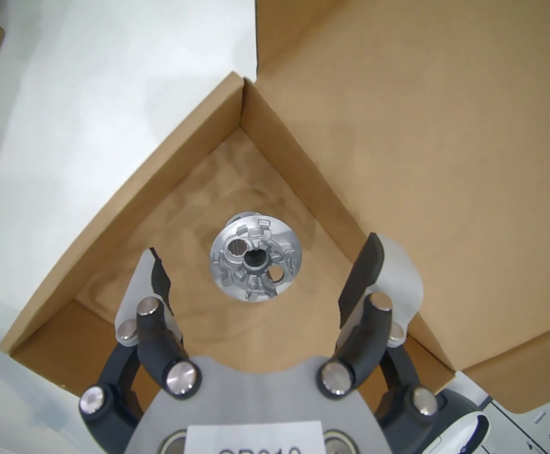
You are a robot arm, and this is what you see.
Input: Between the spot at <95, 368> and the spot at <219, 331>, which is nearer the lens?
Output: the spot at <95, 368>
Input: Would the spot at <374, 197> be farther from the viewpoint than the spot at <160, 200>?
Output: no
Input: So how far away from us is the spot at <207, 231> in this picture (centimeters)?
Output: 18.5 cm
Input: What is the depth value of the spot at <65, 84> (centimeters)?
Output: 14.1 cm
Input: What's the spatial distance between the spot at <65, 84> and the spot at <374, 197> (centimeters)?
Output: 23.7 cm
